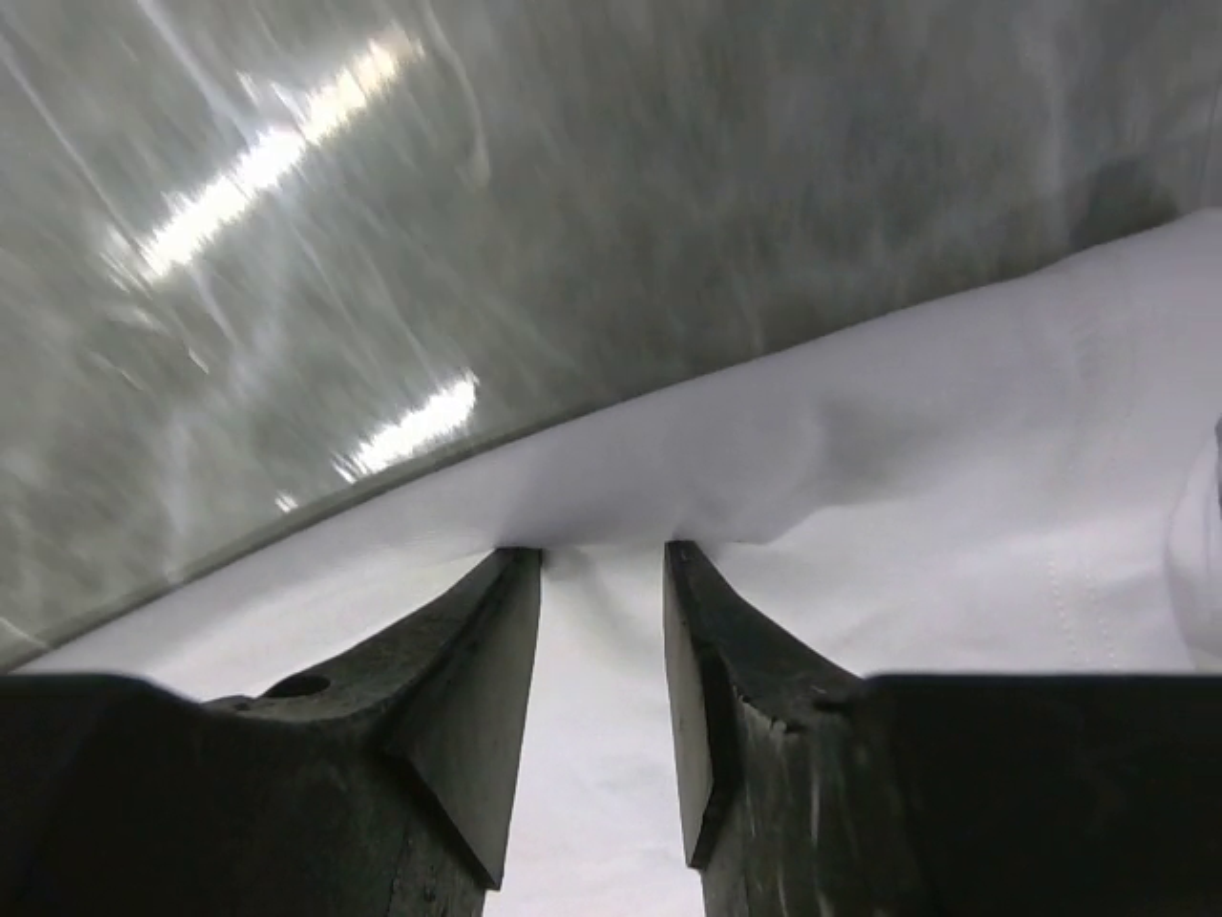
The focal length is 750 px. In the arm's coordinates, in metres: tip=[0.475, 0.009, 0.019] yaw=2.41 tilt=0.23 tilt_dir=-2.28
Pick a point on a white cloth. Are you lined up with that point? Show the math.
White cloth: at (961, 482)
Spot straight below the gripper: (599, 547)
Offset right in the picture ~ 0.065 m
Offset up in the picture ~ 0.021 m
Picture right, in the arm's axes = (cos(yaw), sin(yaw)) = (cos(2.41), sin(2.41)) = (-0.744, 0.668)
Picture up, in the arm's axes = (-sin(yaw), cos(yaw)) = (-0.668, -0.744)
Move = offset right * picture right + offset up * picture up = 0.065 * (-0.744, 0.668) + 0.021 * (-0.668, -0.744) = (-0.062, 0.028) m
Goal = tip + move = (0.475, 0.009) + (-0.062, 0.028) = (0.413, 0.037) m
Distance to move = sqrt((-0.062)**2 + 0.028**2) = 0.068 m
Lined up (within 0.02 m)? 0.068 >= 0.02, so no
